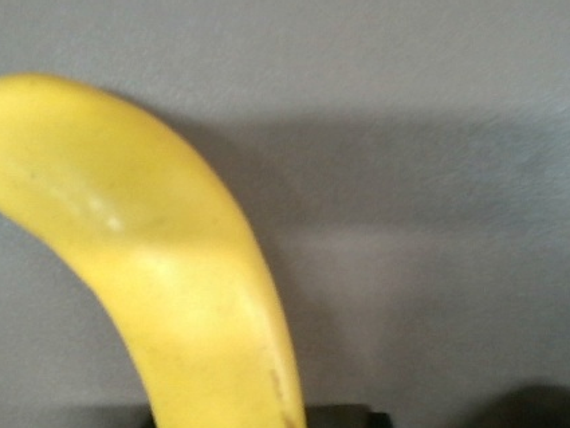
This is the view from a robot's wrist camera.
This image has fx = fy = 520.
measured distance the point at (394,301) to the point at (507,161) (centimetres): 5.1
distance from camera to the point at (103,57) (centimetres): 14.1
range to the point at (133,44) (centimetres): 14.1
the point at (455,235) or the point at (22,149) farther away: point at (455,235)
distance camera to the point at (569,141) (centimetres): 14.8
